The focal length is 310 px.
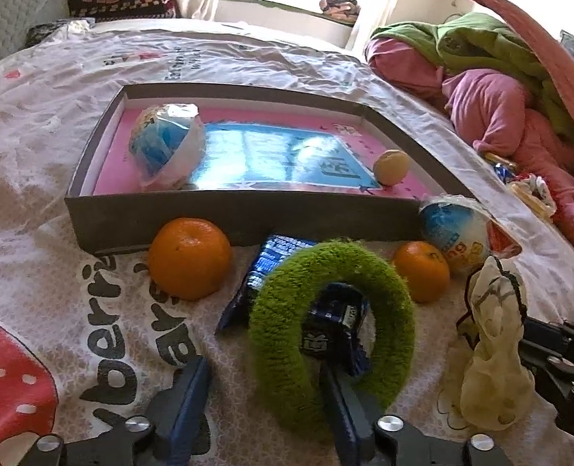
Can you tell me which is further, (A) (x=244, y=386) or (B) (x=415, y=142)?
(B) (x=415, y=142)

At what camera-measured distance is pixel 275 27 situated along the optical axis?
2430 millimetres

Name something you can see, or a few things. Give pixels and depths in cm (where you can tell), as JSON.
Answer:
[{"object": "wrapped ball", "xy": [165, 143], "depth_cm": 16.0}, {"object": "small tan ball", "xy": [392, 166], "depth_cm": 25.8}, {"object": "grey box", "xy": [221, 217], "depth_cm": 16.2}, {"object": "green fuzzy ring", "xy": [331, 321]}, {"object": "blue packet", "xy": [272, 260]}]

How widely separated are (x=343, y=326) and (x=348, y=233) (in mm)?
91

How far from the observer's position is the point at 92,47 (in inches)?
19.92

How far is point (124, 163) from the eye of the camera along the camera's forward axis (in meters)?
0.210

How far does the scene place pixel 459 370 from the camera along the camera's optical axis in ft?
0.469

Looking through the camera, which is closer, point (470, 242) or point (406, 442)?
point (406, 442)

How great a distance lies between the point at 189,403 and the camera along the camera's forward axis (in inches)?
3.23

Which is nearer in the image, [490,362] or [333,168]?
[490,362]

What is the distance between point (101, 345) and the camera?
104 millimetres

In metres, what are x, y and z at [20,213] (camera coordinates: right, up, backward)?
(-0.173, 0.021, -0.151)

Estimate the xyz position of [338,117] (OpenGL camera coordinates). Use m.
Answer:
(0.067, 0.151, -0.386)

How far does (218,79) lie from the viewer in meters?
0.430

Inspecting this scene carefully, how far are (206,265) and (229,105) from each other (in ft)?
0.856

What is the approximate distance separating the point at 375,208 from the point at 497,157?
57.5 centimetres

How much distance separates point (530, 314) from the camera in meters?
0.198

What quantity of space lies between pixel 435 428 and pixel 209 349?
0.375ft
